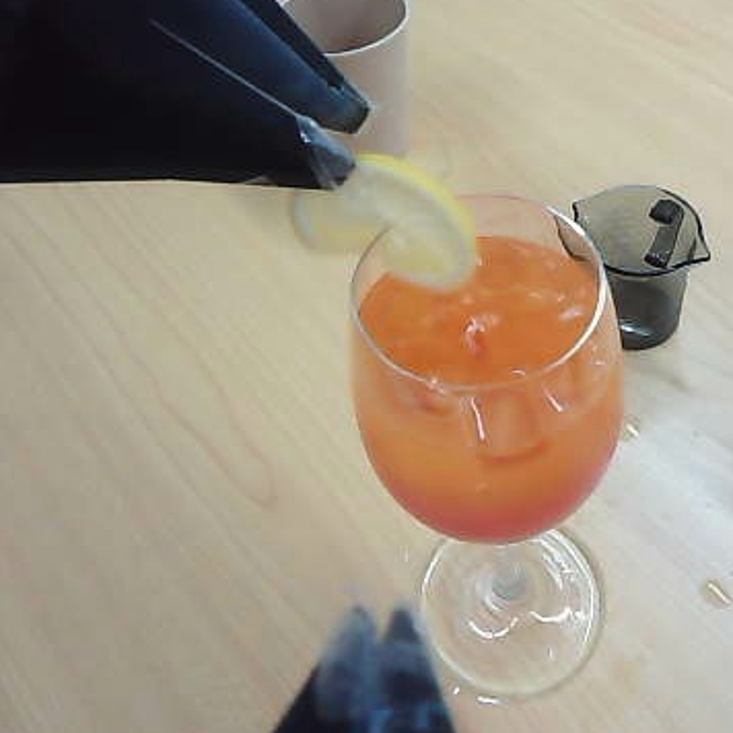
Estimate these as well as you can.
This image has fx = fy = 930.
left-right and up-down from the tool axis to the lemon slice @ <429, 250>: left 0.005m / down 0.042m
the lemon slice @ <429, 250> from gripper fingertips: 0.152m
